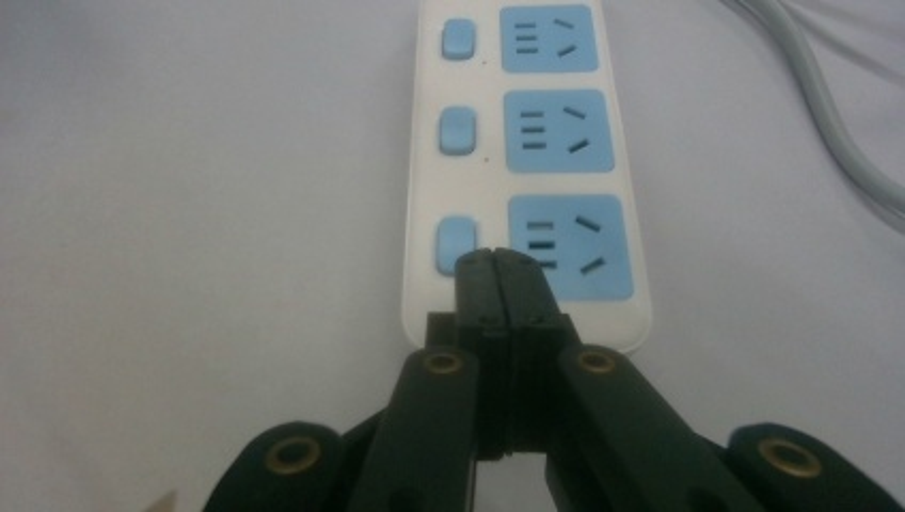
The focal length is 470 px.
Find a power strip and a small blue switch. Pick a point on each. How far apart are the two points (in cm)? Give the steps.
Power strip: at (519, 182), depth ~ 14.7 cm
Small blue switch: at (457, 229), depth ~ 14.0 cm
Gap in the image plane ~ 2.5 cm
Depth gap = 14.7 - 14.0 = 0.7 cm
Total distance = sqrt(gap in the image plane**2 + depth gap**2) = sqrt(2.5**2 + 0.7**2) = 2.6 cm
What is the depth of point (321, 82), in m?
0.206
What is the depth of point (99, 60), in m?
0.215
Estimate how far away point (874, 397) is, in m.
0.147
